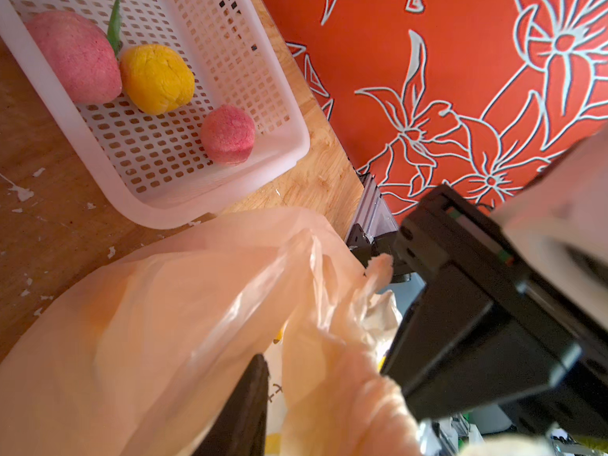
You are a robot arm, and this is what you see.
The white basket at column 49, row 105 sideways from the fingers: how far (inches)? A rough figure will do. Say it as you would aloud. left six inches
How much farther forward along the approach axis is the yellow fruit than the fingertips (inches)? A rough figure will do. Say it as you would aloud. nine inches
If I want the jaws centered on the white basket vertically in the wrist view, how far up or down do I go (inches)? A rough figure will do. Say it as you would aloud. up three inches
